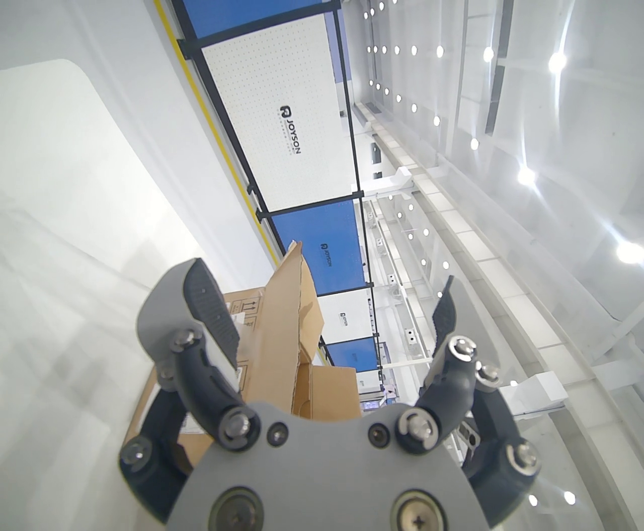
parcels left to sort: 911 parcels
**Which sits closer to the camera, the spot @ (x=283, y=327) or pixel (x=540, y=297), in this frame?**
the spot @ (x=283, y=327)

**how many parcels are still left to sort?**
911 parcels

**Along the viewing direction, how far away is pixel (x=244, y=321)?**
roughly 0.37m

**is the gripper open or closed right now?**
it's open

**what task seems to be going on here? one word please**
packing

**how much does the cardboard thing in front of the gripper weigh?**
can't tell from a photo

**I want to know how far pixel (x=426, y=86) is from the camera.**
roughly 6.08m

